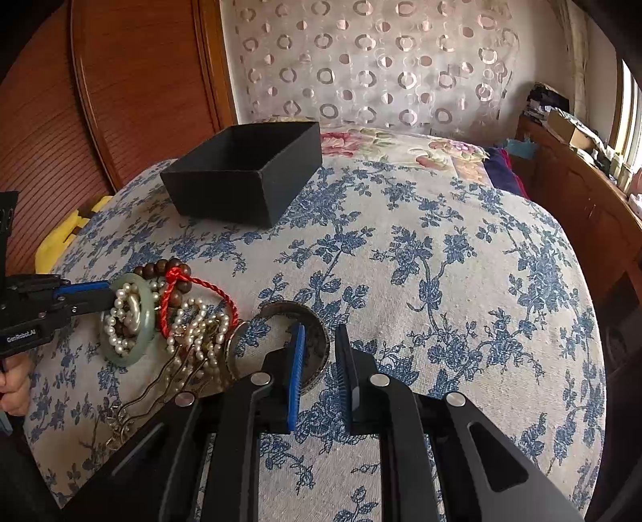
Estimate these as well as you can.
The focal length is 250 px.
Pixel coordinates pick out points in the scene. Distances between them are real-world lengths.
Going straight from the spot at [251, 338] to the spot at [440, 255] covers 0.149m.
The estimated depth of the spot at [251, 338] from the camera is 0.145m.
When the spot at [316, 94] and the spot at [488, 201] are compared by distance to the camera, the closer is the spot at [488, 201].
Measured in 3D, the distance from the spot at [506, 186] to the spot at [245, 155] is 1.027m.
